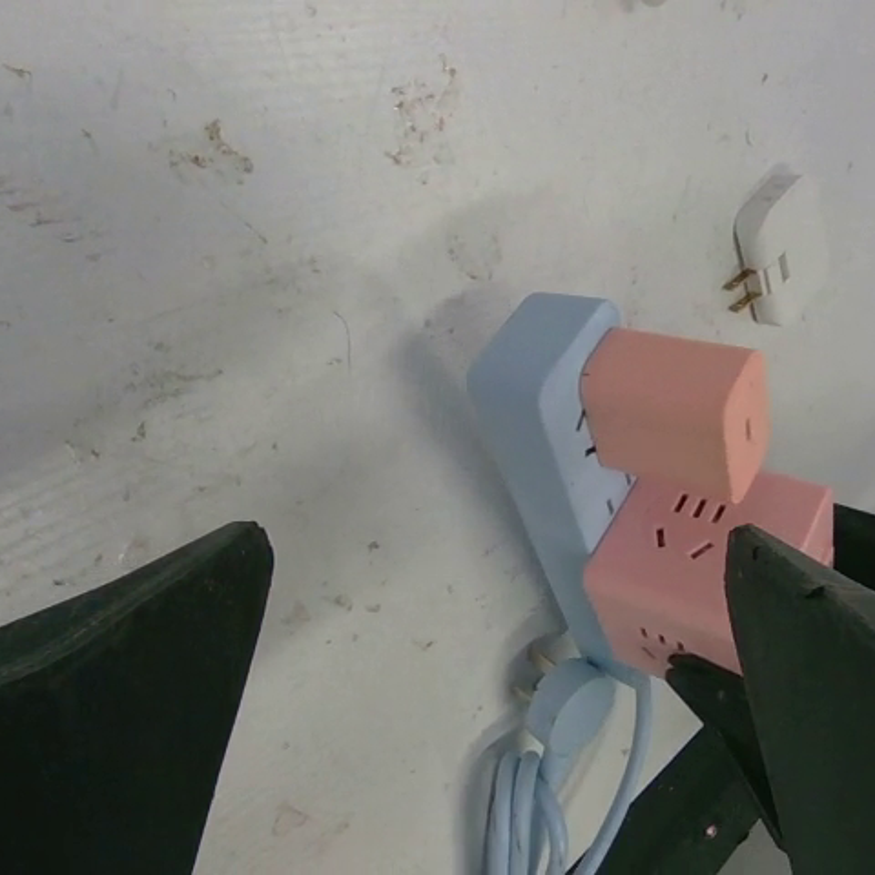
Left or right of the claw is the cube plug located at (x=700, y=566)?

Right.

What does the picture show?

Dark gripper fingers are near a light blue power strip with pink and orange plug-in blocks on a scuffed white surface, with a white plug lying nearby.

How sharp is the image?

It is a bit soft and grainy, but the main objects are still clear.

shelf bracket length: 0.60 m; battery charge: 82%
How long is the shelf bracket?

0.60 m

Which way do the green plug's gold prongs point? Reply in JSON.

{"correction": "the plug with gold prongs is white, not green", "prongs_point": "left"}

